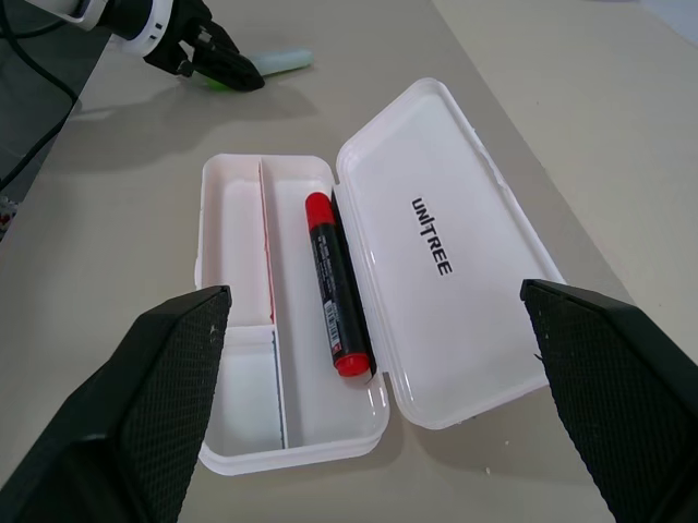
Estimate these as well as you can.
Prompt: At what distance from the camera does the pencil case at pixel [458, 251] appear?
Response: Around 8.4 in.

Prompt: distance camera the surface at [175, 267]
Response: Maybe 10.0 in.

Prompt: Depth of the surface at [166, 319] from the viewer?
Response: 2.9 in.

Prompt: How far apart, point to point, are the pencil case at pixel [458, 251] and the surface at [166, 319]?
Response: It's about 6.5 in.

Prompt: Say the depth of the surface at [314, 52].
Response: 16.7 in from the camera.

Prompt: Estimate the distance that separates the surface at [553, 305] and the surface at [175, 267].
Response: roughly 8.6 in

Prompt: Say the depth of the surface at [553, 305].
Response: Looks like 3.5 in.

